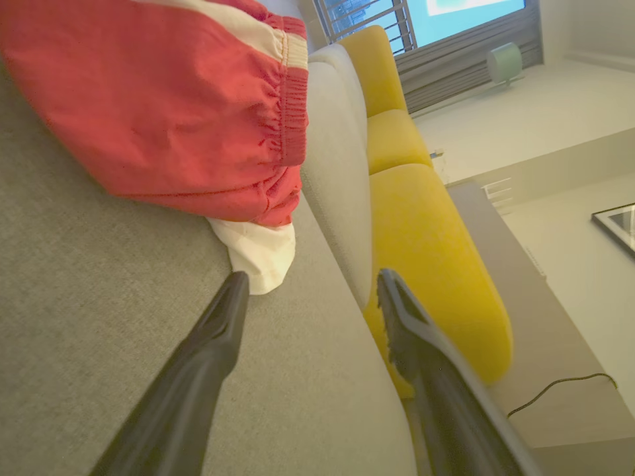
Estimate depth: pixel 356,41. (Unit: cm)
259.4 cm
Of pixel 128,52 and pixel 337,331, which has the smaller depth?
pixel 128,52
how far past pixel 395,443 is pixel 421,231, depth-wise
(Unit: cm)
61.7 cm
